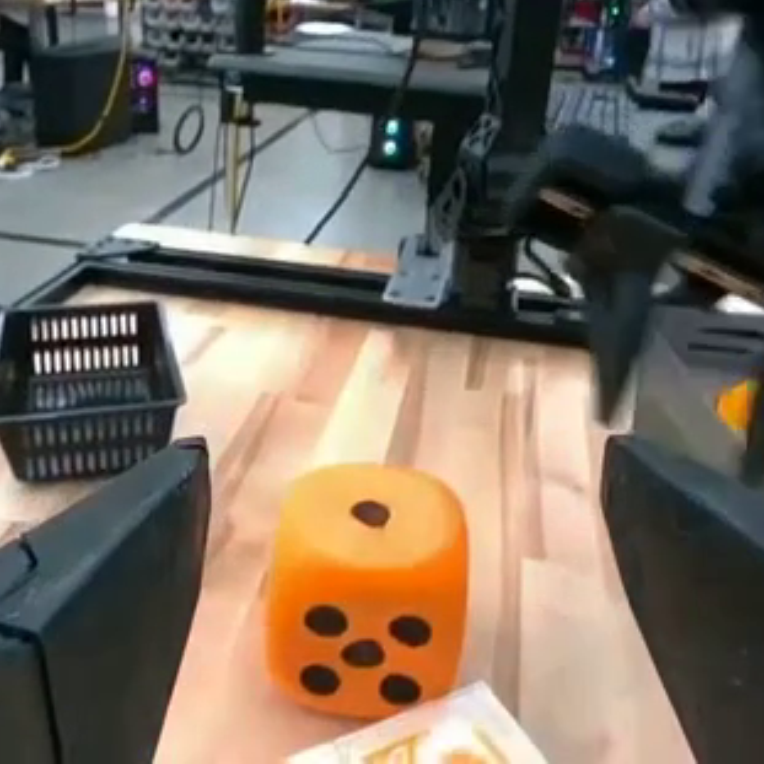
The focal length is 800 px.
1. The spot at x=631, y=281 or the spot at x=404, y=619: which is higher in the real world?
the spot at x=631, y=281
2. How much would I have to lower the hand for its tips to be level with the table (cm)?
approx. 23.7 centimetres
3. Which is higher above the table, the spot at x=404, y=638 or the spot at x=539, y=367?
the spot at x=404, y=638
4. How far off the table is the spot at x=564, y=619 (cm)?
approx. 0.0 centimetres
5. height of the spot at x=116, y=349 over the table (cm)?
approx. 1.6 centimetres
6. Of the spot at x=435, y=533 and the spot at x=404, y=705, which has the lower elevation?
the spot at x=404, y=705
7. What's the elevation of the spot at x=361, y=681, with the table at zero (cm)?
approx. 3.0 centimetres
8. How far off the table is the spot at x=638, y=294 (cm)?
approx. 18.3 centimetres
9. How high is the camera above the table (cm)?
approx. 30.2 centimetres
